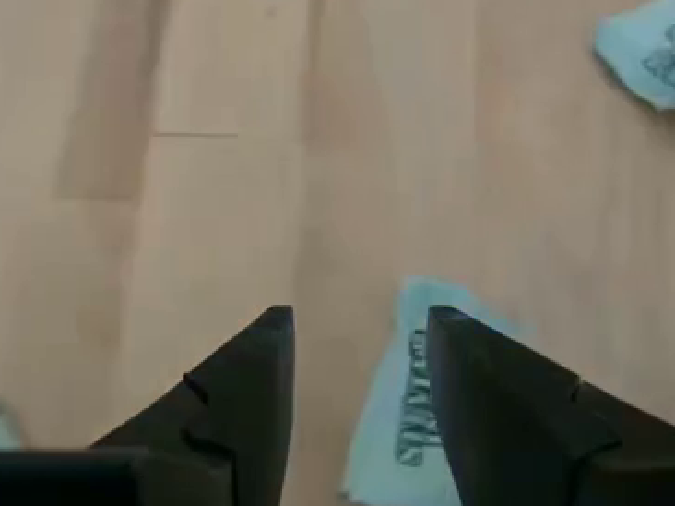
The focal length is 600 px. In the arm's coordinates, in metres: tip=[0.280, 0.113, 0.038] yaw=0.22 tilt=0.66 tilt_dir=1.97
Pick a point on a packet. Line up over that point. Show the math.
Packet: at (417, 418)
Where the gripper would land: (369, 352)
Error right in the picture: about 0.012 m
Error up in the picture: about -0.016 m
Picture right, in the arm's axes = (cos(yaw), sin(yaw)) = (cos(0.22), sin(0.22)) = (0.976, 0.218)
Picture up, in the arm's axes = (-sin(yaw), cos(yaw)) = (-0.218, 0.976)
Move = error right * picture right + error up * picture up = 0.012 * (0.976, 0.218) + (-0.016) * (-0.218, 0.976) = (0.015, -0.013) m
New position = tip + move = (0.280, 0.113) + (0.015, -0.013) = (0.295, 0.100) m
Length of the move = sqrt(0.015^2 + (-0.013)^2) = 0.01985 m
Already lined up (within 0.02 m)? 0.01985 < 0.02, so yes
